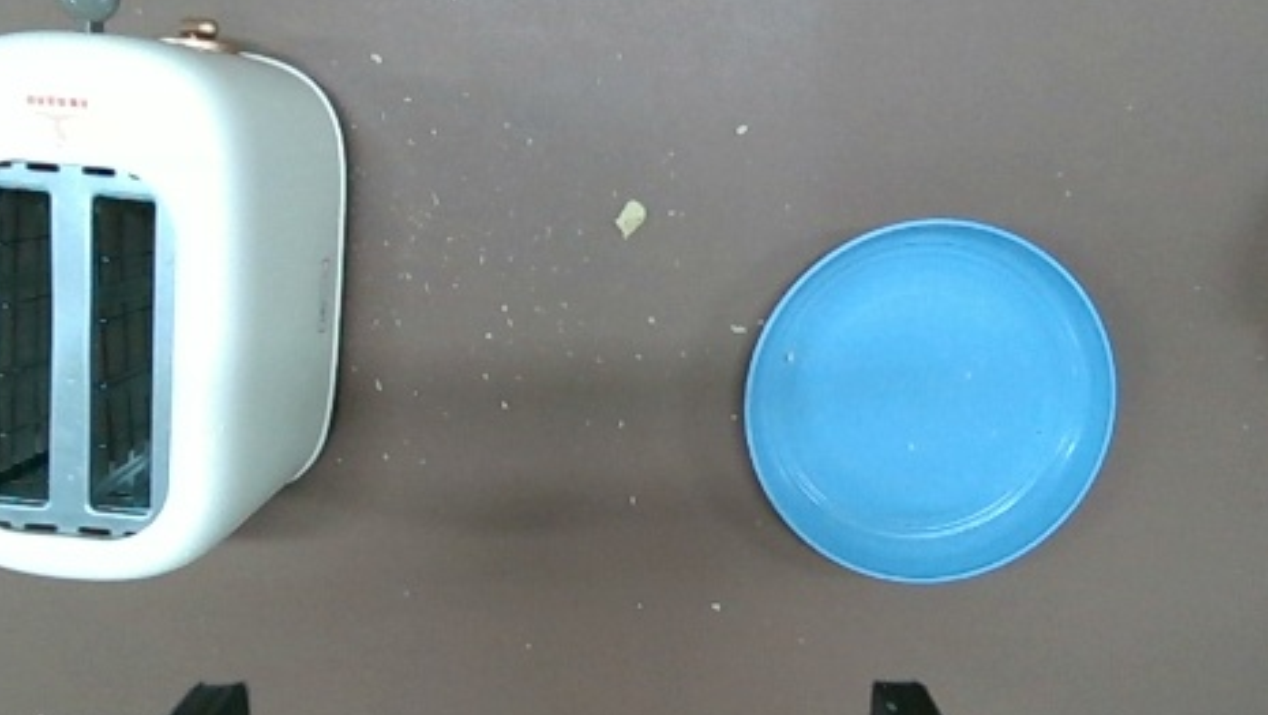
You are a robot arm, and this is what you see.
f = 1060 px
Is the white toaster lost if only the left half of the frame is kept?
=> no
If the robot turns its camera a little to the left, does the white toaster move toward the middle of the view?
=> yes
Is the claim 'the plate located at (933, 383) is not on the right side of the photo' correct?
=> no
